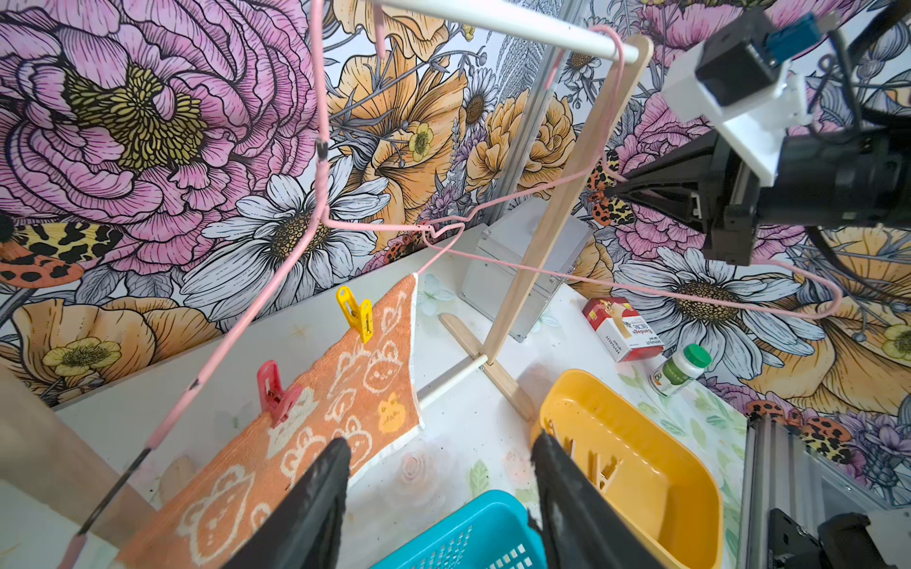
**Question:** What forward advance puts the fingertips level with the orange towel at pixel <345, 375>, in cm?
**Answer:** Approx. 14.5 cm.

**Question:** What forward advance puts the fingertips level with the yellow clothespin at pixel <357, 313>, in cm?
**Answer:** Approx. 14.8 cm.

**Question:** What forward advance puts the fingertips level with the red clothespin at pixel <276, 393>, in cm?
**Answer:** Approx. 8.7 cm.

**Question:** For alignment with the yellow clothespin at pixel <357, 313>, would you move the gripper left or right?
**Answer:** It's left for the yellow clothespin at pixel <357, 313>.

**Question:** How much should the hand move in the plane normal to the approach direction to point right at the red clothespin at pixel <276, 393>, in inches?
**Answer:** To line the gripper up with the red clothespin at pixel <276, 393> in its own frame, it should move 4.2 in to the left and 2.6 in down.

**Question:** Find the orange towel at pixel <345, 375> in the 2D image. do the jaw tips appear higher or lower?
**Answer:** In the 2D image, the jaw tips appear lower than the orange towel at pixel <345, 375>.

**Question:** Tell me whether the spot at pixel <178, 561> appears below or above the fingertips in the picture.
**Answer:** The spot at pixel <178, 561> appears below the fingertips in the picture.

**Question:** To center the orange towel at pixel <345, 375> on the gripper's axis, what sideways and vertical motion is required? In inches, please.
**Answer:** The sideways and vertical offset from the gripper's axis to the orange towel at pixel <345, 375> is 3.4 in to the left and 4.2 in down.

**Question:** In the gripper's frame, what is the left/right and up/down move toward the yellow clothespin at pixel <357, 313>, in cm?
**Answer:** Go 7.0 cm to the left and 5.0 cm down.

